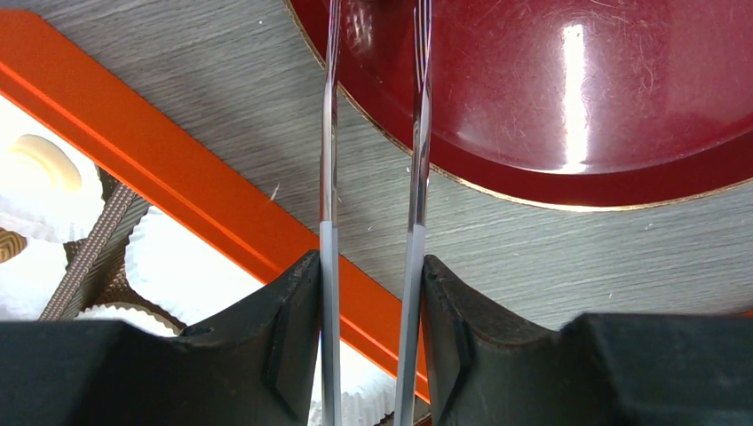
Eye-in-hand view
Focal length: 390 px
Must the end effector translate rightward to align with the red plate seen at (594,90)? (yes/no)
yes
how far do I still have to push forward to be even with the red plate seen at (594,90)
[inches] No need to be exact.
about 3in
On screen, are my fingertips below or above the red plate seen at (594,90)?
below
